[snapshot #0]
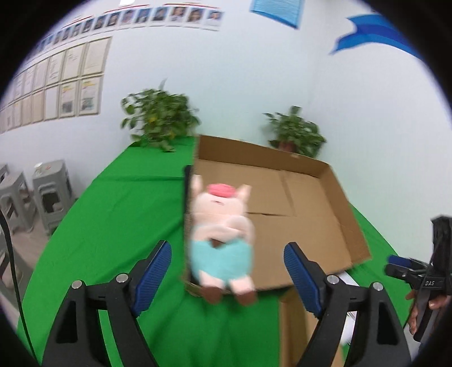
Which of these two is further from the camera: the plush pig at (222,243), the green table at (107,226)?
the green table
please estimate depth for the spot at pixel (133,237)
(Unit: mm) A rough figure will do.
350mm
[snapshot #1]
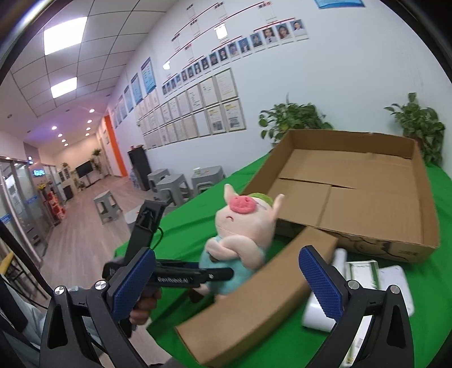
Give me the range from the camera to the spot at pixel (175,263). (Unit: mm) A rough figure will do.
243mm
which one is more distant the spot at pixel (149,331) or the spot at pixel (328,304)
the spot at pixel (149,331)
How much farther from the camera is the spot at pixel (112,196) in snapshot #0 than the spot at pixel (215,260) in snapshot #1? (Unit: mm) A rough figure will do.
213mm
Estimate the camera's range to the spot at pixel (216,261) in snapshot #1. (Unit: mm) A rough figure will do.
234mm
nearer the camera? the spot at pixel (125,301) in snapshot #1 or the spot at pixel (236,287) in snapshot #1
the spot at pixel (125,301) in snapshot #1
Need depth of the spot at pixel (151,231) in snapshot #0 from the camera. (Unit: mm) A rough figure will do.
381mm
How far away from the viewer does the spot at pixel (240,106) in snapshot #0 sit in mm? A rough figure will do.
1184mm
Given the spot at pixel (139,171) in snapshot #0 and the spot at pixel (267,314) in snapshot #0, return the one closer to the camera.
the spot at pixel (267,314) in snapshot #0
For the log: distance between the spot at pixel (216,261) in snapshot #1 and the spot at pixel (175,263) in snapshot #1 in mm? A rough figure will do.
63mm
